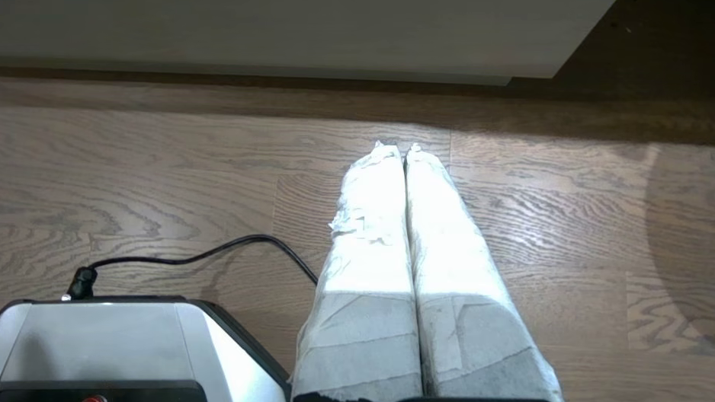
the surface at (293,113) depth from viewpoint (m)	0.90
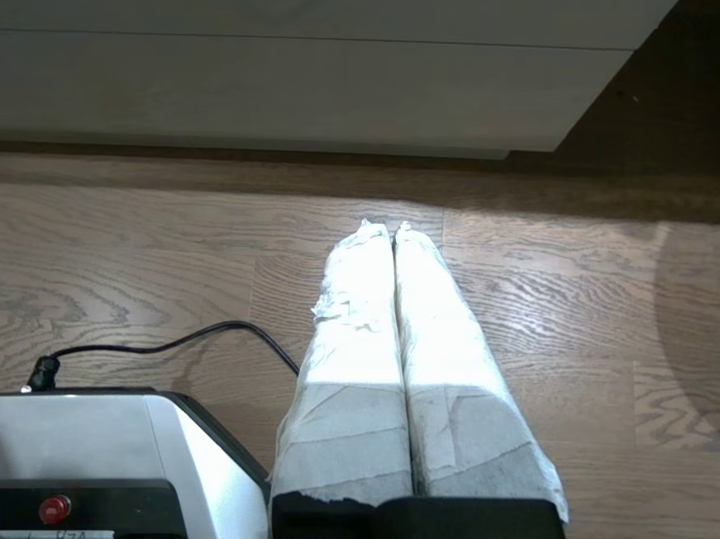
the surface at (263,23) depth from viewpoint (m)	0.54
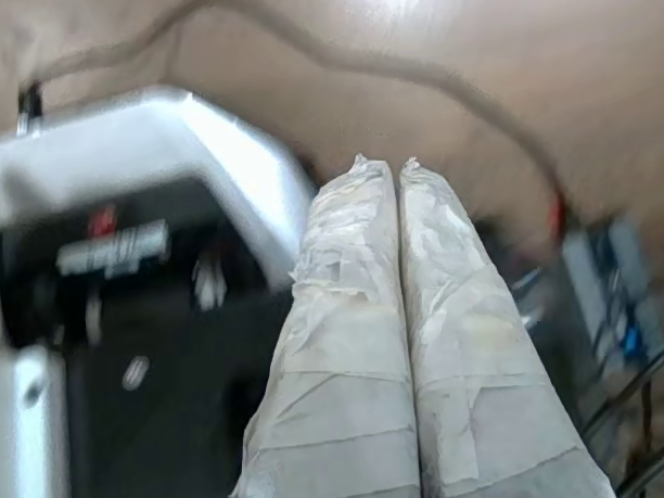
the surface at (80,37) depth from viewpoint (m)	0.96
